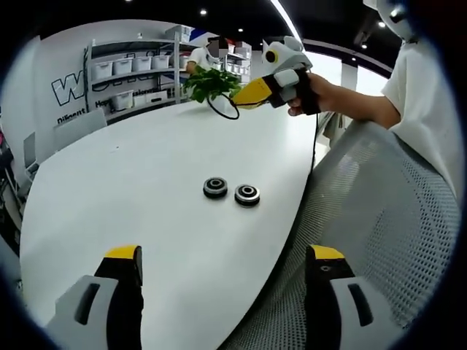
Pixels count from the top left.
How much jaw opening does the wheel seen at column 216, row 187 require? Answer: 41 millimeters
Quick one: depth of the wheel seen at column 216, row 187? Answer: 262 millimeters
